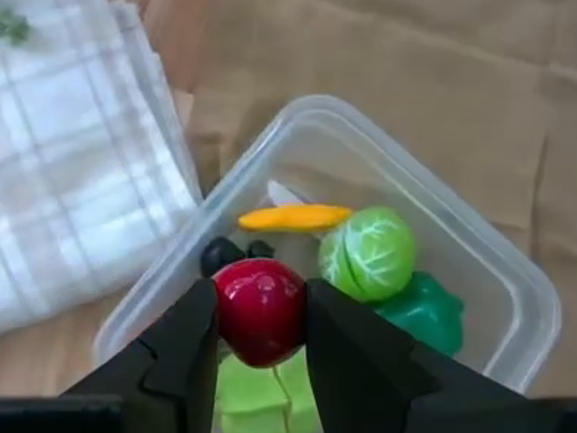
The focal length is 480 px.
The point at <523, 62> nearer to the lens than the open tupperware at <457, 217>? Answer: no
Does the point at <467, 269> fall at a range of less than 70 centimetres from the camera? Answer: yes
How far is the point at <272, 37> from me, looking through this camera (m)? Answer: 0.296
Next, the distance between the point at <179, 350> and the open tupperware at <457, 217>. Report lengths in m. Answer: 0.215
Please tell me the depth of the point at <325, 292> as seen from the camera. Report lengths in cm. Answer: 9.9
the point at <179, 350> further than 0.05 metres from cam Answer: yes
